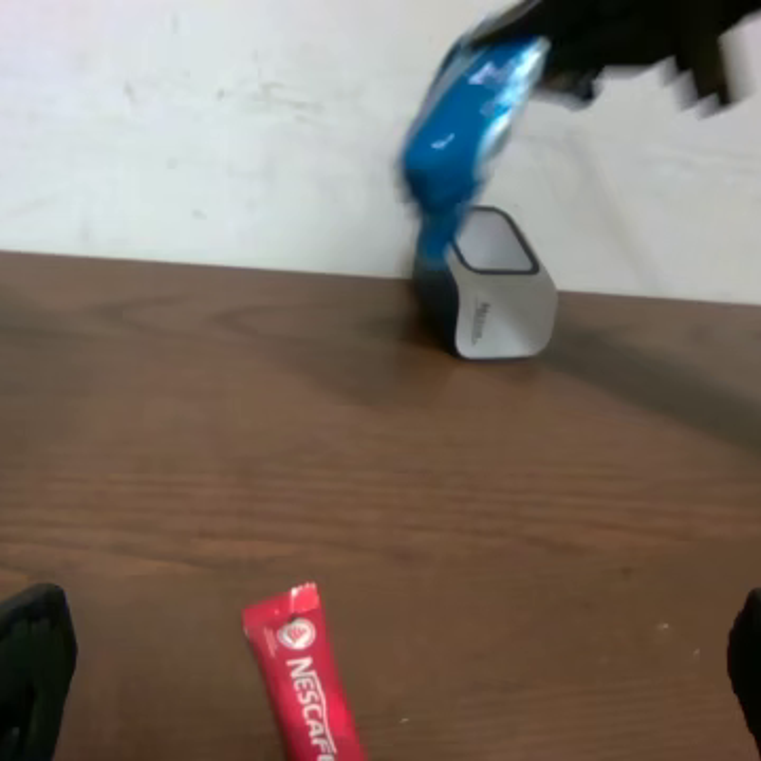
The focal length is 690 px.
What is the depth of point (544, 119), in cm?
60.1
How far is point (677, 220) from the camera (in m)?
0.685
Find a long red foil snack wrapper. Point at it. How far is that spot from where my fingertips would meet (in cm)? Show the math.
Where the fingertips would meet: pixel (391, 625), depth ≈ 9.5 cm
Long red foil snack wrapper: pixel (282, 622), depth ≈ 28.6 cm
Forward = object depth - fingertip depth = 28.6 - 9.5 = 19.1 cm
Right of the fingertips ≈ -4.8 cm
Down from the fingertips ≈ 6.7 cm
Distance = sqrt(forward^2 + right^2 + down^2) = sqrt(19.1^2 + (-4.8)^2 + 6.7^2) = 20.8 cm
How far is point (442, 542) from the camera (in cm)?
36.0
